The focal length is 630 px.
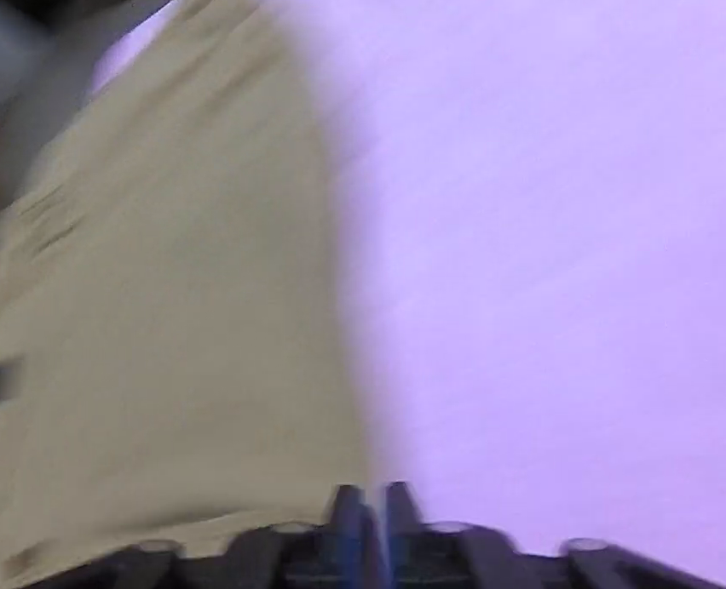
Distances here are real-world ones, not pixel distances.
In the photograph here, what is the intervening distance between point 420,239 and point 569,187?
5.3cm

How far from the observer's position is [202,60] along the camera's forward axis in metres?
0.37

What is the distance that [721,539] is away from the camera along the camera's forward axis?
0.381ft

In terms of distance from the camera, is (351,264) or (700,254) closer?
(700,254)

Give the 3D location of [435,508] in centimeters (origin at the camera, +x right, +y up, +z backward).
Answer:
(2.0, -5.7, -16.3)

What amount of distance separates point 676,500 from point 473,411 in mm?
61

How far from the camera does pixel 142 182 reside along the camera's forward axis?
1.118 feet

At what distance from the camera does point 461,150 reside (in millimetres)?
217

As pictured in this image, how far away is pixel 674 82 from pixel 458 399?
0.12 m

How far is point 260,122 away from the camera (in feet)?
0.97

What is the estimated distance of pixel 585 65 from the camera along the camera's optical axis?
20.0 cm

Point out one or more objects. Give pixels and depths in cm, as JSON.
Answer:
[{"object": "blanket", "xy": [180, 314], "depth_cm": 25.9}]

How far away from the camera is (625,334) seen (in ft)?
0.50

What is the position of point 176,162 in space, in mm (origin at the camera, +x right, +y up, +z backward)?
(-99, 71, -324)

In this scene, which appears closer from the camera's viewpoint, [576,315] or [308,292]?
[576,315]

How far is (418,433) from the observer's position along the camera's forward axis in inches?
6.95

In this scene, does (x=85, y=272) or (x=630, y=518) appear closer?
(x=630, y=518)

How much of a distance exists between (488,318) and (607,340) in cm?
3.7
